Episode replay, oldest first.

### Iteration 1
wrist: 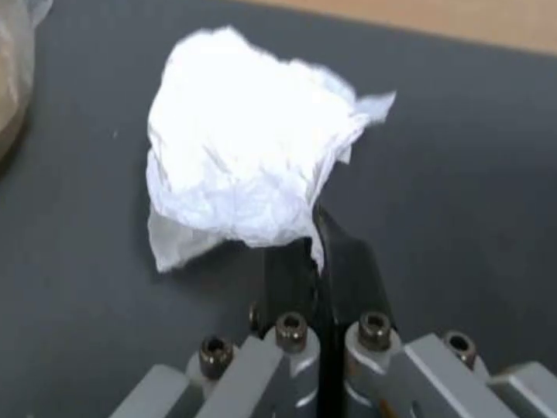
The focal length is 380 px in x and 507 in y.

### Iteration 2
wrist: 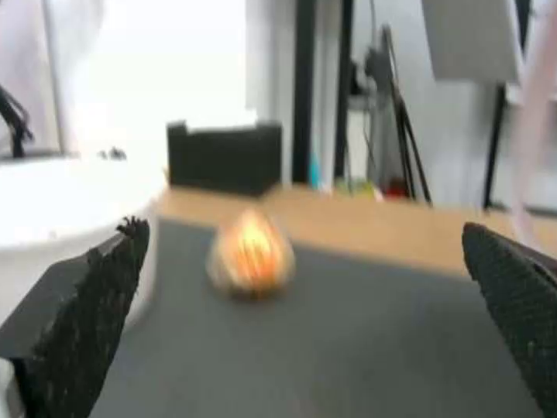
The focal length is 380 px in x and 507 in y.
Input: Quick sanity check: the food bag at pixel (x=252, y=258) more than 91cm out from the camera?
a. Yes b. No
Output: b
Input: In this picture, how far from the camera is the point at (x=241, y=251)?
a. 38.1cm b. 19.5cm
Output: a
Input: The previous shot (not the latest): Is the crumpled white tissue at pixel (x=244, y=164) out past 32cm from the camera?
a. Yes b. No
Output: b
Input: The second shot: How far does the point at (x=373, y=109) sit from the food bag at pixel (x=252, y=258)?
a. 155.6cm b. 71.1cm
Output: a
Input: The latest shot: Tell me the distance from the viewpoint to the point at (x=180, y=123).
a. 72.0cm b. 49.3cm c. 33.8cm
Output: a
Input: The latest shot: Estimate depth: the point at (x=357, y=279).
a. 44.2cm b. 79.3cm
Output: a
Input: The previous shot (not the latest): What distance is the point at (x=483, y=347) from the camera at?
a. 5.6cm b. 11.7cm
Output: b
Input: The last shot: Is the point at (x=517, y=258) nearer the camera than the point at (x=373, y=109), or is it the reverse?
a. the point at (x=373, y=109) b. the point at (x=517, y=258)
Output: b
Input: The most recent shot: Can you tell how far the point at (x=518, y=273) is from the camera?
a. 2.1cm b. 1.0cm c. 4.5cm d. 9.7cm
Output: d
